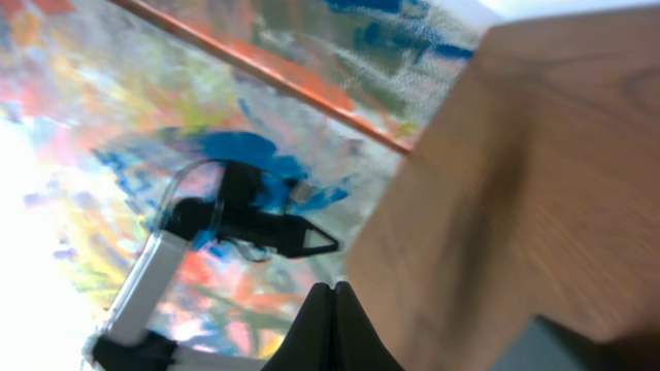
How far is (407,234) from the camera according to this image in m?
0.788

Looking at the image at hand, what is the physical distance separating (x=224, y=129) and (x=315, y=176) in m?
0.314

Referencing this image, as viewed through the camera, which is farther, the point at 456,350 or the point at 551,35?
the point at 551,35

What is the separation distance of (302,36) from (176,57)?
14.05 inches

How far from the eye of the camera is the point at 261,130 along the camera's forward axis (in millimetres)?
1015

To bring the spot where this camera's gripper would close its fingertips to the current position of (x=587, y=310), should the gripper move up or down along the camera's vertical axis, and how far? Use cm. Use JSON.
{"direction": "down", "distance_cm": 9.7}

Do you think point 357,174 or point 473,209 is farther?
point 357,174

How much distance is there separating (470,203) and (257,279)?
87.8 centimetres

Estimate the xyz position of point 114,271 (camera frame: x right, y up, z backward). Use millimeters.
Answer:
(-787, -326, -1233)

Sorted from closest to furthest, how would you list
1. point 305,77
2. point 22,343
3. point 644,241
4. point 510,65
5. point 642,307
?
point 642,307 < point 644,241 < point 510,65 < point 305,77 < point 22,343

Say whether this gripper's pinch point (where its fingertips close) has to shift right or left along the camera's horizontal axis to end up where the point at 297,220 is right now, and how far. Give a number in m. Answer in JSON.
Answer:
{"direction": "left", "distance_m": 0.046}

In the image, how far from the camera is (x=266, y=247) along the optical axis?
536 mm

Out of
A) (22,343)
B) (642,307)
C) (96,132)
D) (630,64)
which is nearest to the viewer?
(642,307)

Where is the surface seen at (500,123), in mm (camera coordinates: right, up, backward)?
(333, 117, -638)

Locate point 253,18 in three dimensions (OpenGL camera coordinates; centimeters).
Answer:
(-19.7, 44.2, -88.7)

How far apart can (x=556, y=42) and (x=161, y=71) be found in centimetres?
94.9

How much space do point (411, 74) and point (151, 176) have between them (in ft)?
2.844

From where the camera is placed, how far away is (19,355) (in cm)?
141.2

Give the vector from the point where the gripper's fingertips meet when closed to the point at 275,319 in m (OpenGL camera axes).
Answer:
(-0.202, -0.504, -1.228)

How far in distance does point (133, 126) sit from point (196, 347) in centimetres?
93.9

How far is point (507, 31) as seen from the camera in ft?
2.527

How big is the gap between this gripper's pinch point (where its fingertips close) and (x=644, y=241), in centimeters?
38.6

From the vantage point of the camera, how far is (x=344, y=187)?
1085 mm

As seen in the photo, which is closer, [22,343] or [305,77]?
[305,77]

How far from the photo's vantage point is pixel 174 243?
1.687 feet

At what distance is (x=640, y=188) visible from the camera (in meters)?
0.349

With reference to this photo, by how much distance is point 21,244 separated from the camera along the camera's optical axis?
1.189 meters
